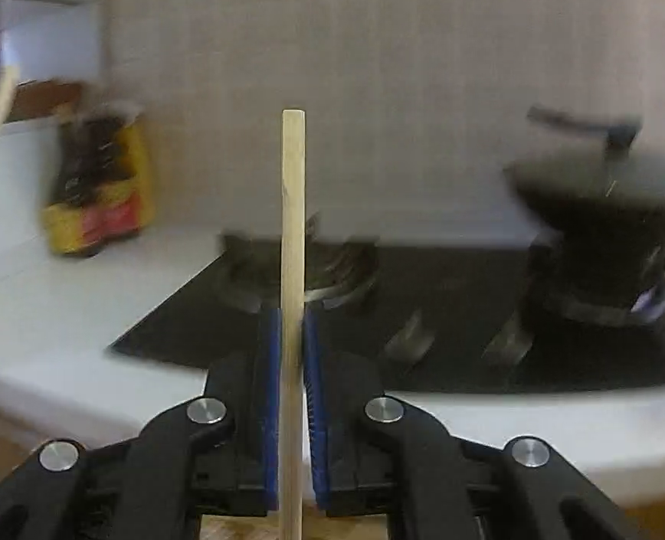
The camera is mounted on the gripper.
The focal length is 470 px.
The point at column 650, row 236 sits 0.425 metres from the camera.
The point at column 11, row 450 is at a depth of 0.487 metres.
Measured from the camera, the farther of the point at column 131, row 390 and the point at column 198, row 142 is the point at column 198, row 142.
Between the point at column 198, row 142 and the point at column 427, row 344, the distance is 0.659 metres.
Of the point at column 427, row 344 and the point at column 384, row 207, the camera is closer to the point at column 427, row 344.
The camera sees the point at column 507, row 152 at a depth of 0.790 metres.
